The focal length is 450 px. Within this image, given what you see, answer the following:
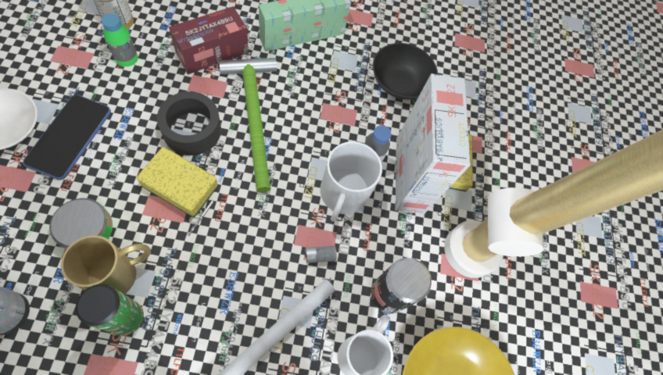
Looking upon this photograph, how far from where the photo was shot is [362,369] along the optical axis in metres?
0.705

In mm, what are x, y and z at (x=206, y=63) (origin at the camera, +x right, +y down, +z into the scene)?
(-245, -243, 882)

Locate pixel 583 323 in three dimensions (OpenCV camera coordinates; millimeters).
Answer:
(443, 239, 788)

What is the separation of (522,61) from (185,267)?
837mm

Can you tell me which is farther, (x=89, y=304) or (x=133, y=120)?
(x=133, y=120)

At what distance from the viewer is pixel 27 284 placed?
69.3 centimetres

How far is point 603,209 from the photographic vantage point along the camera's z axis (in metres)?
0.526

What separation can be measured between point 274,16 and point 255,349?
1.957 feet

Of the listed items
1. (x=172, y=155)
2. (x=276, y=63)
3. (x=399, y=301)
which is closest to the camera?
(x=399, y=301)

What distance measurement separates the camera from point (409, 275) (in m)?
0.654

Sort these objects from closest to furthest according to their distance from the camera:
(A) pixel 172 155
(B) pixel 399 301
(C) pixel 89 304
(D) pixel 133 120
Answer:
1. (C) pixel 89 304
2. (B) pixel 399 301
3. (A) pixel 172 155
4. (D) pixel 133 120

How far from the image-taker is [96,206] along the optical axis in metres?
0.720

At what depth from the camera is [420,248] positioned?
31.60 inches

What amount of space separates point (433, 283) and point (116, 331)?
504 mm

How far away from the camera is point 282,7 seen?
863 millimetres

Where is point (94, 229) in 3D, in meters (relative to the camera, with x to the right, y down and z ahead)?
(-0.373, 0.066, 0.705)

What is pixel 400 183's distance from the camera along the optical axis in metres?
0.809

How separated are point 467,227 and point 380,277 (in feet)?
0.649

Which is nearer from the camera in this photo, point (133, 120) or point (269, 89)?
point (133, 120)

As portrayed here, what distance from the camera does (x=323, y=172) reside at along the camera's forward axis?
0.837 metres

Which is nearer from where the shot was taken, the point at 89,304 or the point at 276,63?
the point at 89,304

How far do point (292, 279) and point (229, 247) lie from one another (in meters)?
0.120

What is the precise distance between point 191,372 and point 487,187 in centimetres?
61.6
